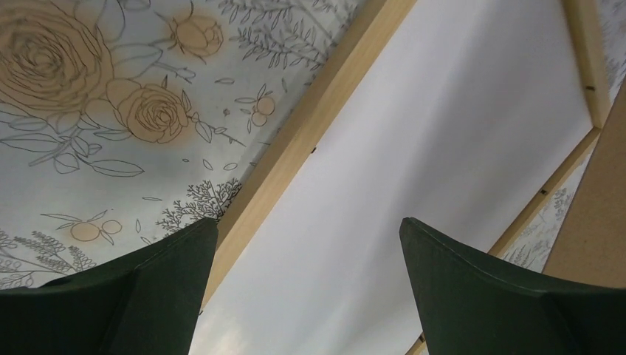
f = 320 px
Can you measure the spot at pixel (349, 231) to the spot at pixel (345, 185) in cm?
4.4 cm
Camera-to-spot at pixel (63, 73) range in cm?
11.9 cm
I need to know which is nearer the camera, the spot at pixel (404, 126) or the spot at pixel (322, 302).
the spot at pixel (404, 126)
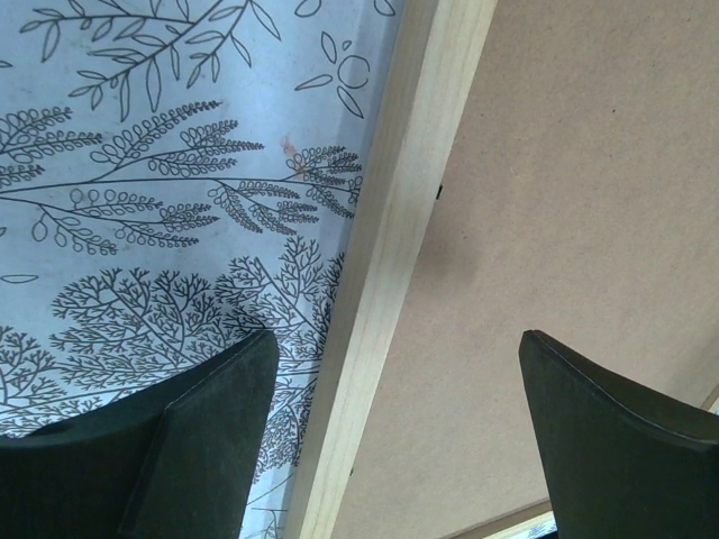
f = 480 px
Can you measure the spot at pixel (266, 517) to the spot at pixel (686, 444) in cm?
18.8 cm
Camera-to-spot at pixel (622, 311) range in cm?
21.8 cm
I need to know which is nearer the camera, the spot at pixel (280, 362) or the spot at pixel (91, 160).
the spot at pixel (91, 160)
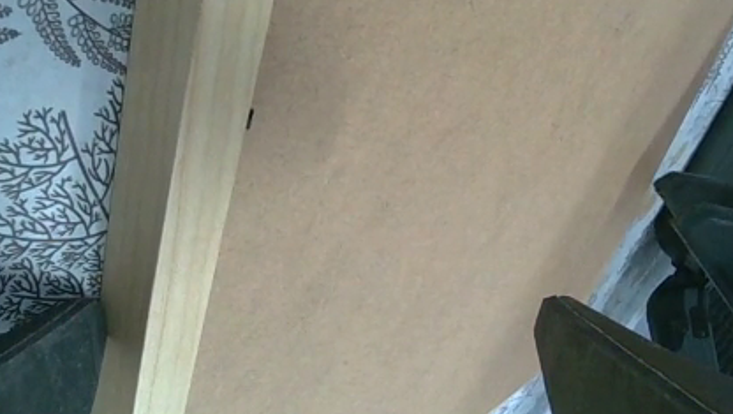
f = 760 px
Can you measure the spot at pixel (541, 279) to the spot at pixel (432, 97) in cm?
20.3 cm
Camera-to-spot at pixel (598, 37) range in cm?
26.1 cm
I need to know which is nearer the camera, the spot at pixel (432, 97) or the spot at pixel (381, 43).
the spot at pixel (381, 43)
